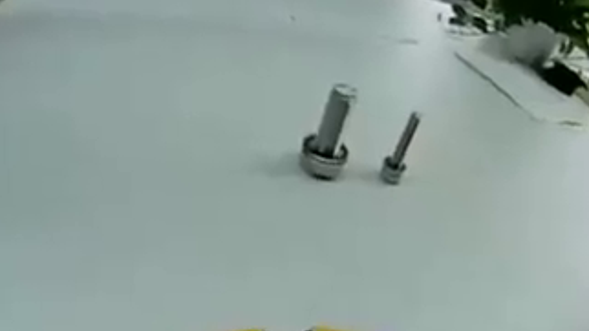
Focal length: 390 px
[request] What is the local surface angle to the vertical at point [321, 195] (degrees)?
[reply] 90
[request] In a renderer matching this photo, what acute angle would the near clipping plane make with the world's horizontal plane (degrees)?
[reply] 53
